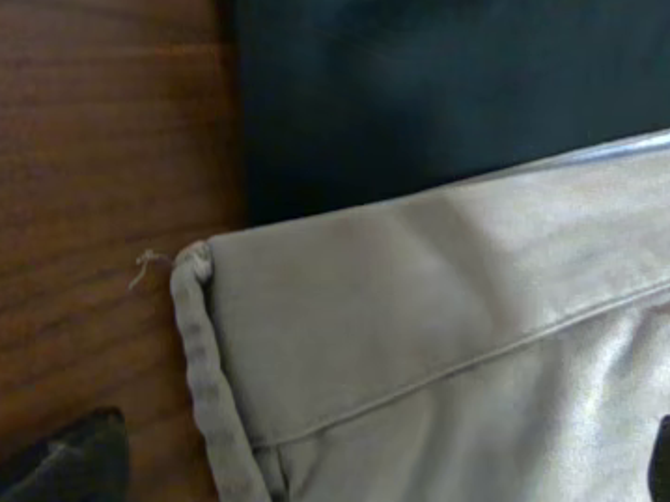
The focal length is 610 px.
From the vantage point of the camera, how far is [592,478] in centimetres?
11.7

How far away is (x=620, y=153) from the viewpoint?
15.3cm

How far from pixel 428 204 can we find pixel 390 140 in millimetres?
15

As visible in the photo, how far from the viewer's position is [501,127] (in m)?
0.135

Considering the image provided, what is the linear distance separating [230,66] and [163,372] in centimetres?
6.2

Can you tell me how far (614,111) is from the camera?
0.504 ft

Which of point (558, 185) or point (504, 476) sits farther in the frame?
point (558, 185)

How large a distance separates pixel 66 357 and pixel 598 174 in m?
0.121

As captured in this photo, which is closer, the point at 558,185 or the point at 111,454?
the point at 111,454

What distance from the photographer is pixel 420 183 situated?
0.408 ft

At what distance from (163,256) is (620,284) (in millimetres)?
98

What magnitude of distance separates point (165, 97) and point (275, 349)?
0.052 meters

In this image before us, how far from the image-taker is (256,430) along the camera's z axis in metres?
0.102

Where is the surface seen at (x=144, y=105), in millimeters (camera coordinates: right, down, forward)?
(-35, -27, 115)

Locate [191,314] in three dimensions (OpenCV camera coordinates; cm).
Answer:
(-2.4, 1.1, 10.4)

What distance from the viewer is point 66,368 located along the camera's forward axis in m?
0.100

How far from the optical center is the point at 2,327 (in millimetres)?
96

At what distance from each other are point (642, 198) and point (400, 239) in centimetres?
7.2

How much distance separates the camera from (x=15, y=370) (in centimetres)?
9.6

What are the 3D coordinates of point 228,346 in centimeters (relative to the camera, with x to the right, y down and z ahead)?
(-1.8, 1.6, 10.4)
